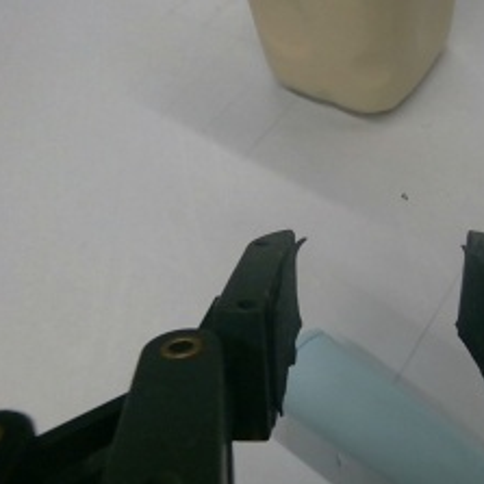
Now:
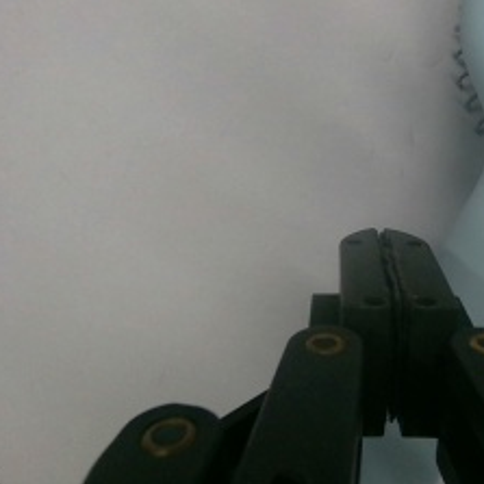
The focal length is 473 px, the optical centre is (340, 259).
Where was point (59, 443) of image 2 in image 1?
out of view
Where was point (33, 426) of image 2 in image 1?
out of view
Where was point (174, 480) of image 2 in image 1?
on the gripper
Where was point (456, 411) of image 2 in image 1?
on the gripper
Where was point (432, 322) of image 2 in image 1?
on the gripper
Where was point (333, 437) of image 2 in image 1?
on the gripper
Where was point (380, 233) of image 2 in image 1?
moved
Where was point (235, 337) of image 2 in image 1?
out of view
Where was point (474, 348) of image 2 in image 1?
on the gripper
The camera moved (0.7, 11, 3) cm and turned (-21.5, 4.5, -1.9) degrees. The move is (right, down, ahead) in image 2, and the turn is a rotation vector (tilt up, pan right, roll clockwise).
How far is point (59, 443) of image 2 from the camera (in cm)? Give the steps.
In image 1: out of view, so can't triangulate
Depth: about 13.3 cm
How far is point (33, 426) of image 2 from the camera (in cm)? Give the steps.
In image 1: out of view, so can't triangulate
Depth: about 13.3 cm
